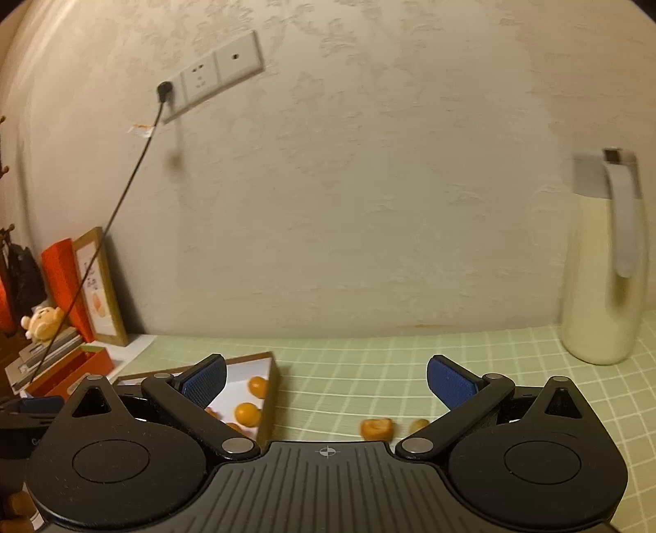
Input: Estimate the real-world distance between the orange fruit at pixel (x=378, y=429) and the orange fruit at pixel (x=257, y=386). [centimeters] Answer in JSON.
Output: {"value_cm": 19.6}
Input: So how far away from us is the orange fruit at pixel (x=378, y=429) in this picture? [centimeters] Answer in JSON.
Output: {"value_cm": 29.6}
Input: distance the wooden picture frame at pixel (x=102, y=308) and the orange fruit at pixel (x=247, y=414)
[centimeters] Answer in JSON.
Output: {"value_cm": 70.1}
